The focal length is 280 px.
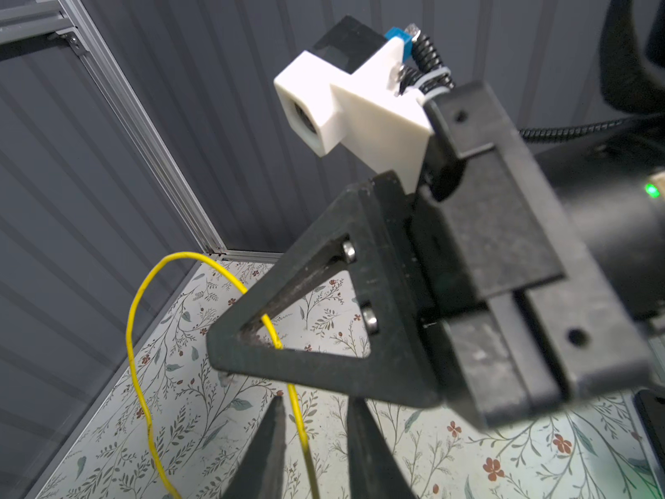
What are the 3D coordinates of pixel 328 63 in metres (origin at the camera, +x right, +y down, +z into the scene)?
(-0.002, -0.072, 0.116)

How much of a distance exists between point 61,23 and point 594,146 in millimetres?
627

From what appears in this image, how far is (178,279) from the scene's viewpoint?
2.073 ft

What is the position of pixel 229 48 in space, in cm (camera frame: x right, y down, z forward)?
(-14.9, -27.0, 39.4)

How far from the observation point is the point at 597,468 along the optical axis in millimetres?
297

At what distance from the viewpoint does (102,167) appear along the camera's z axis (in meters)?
0.47

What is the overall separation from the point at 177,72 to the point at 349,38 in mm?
450

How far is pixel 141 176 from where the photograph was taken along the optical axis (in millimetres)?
538

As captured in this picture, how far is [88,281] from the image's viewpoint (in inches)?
17.94

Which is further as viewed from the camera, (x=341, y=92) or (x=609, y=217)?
(x=341, y=92)

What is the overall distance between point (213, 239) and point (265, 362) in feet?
2.18

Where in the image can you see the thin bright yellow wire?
(128, 337)

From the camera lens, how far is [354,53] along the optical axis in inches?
4.55

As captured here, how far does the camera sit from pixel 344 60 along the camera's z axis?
0.12 metres

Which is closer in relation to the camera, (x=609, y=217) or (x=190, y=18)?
(x=609, y=217)

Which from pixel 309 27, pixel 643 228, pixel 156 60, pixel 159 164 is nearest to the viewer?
pixel 643 228

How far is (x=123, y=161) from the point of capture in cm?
50.3

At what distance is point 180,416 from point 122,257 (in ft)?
0.98
